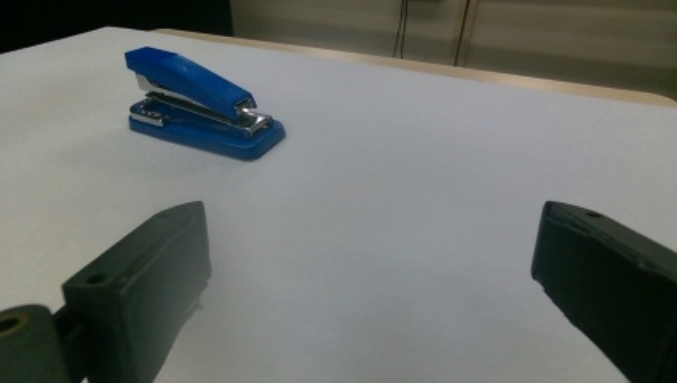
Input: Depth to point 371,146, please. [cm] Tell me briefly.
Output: Seen from the camera, point 371,146 lies at a depth of 26.7 centimeters.
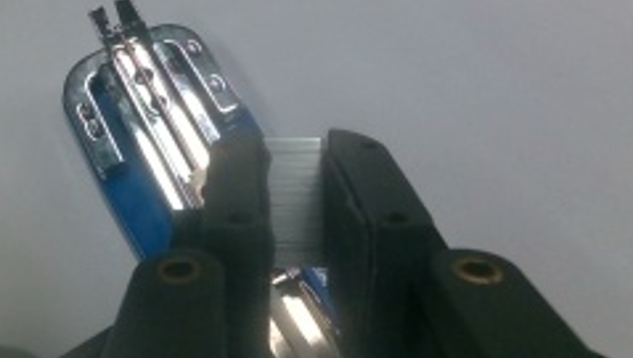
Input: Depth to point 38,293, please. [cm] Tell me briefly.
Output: Seen from the camera, point 38,293 lies at a depth of 17.6 centimeters.
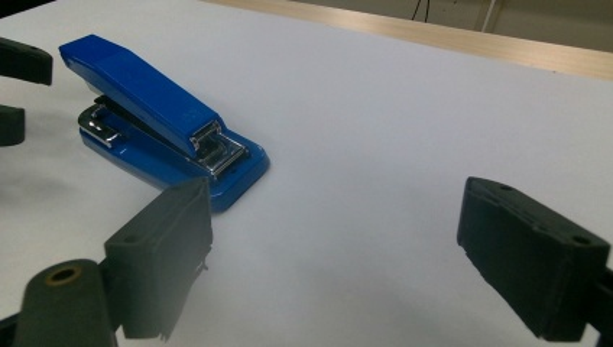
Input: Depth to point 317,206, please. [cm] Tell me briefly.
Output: Seen from the camera, point 317,206 lies at a depth of 16.3 centimeters.
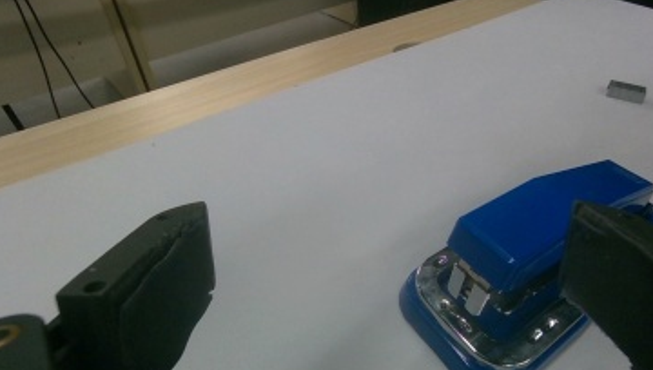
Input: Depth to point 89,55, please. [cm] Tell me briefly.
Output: Seen from the camera, point 89,55 lies at a depth of 116.7 centimeters.
